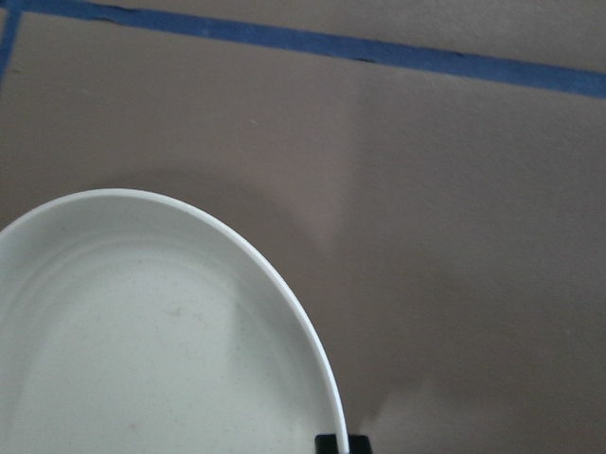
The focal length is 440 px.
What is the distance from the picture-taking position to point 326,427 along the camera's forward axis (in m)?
0.17

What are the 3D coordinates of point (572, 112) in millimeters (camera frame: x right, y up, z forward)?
(108, 46, 176)

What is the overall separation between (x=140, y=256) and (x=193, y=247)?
0.090 feet

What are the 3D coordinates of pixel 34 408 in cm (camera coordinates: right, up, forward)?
(-13.0, -8.8, 21.0)

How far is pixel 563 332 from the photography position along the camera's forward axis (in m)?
0.17

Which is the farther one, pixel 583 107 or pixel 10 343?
pixel 10 343

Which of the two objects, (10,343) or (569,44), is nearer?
(569,44)

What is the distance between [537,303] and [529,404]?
40 millimetres

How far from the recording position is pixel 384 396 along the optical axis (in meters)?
0.18

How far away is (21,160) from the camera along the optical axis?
0.745ft

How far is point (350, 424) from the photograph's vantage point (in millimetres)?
184

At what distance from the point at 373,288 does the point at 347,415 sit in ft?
0.18

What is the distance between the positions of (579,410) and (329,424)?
0.315 feet

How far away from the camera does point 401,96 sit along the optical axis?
0.19 metres

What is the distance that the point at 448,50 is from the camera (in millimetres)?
187

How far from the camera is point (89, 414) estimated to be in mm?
204

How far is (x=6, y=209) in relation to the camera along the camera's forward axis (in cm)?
22.7

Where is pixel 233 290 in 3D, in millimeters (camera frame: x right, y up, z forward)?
(-31, -28, 191)

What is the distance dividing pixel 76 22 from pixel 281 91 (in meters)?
0.12

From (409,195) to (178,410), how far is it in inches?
5.43
